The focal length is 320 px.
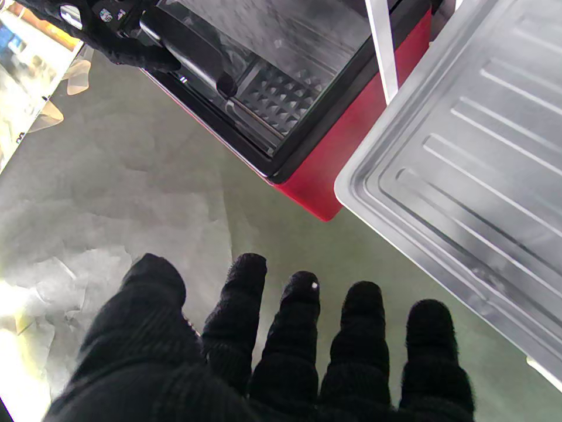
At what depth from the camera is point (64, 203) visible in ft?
2.79

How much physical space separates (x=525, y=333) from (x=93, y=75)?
3.447ft

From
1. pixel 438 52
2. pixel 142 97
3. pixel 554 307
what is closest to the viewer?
pixel 554 307

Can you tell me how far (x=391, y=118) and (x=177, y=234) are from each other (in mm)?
632

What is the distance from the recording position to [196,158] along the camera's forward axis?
74.8 centimetres

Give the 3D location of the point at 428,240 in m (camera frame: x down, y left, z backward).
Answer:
(0.016, -0.079, -0.172)

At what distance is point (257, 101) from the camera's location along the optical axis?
48.3 cm

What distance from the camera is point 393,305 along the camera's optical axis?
0.59 m

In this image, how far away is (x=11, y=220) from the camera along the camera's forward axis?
90.7 cm

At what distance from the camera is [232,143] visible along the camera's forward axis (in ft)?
0.86

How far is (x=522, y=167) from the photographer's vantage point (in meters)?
0.16

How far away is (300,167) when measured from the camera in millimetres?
256

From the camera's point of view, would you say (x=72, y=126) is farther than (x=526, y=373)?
Yes

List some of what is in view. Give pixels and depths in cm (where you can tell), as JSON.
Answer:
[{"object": "handle", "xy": [185, 47]}, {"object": "flat tray", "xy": [519, 159], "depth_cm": 15.8}]

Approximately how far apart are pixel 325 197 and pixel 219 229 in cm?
40.7

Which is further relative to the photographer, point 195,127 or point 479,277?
point 195,127

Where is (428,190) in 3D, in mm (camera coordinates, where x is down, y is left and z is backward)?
(-11, -80, -177)

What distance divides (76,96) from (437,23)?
93.4 cm
